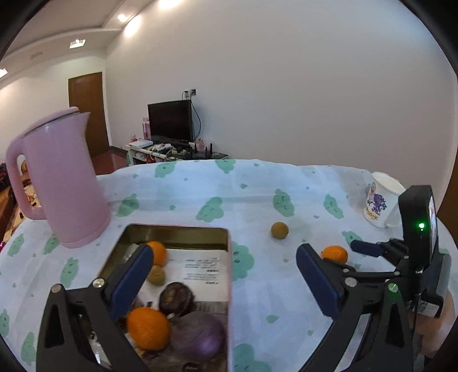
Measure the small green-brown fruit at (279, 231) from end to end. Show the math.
Actual size ≈ 2.8 cm
Edges: (279, 221), (279, 239)
Size in the image = 239 − 221 = 18 px
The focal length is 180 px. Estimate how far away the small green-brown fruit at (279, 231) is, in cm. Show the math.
Distance from the camera = focal length × actual size ÷ size in the image = 180 × 2.8 ÷ 18 = 28.0 cm
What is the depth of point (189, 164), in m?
0.37
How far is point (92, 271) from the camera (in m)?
0.19
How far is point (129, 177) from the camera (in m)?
0.35
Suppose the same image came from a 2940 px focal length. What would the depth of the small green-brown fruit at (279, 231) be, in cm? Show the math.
Distance from the camera = focal length × actual size ÷ size in the image = 2940 × 2.8 ÷ 18 = 457.3 cm
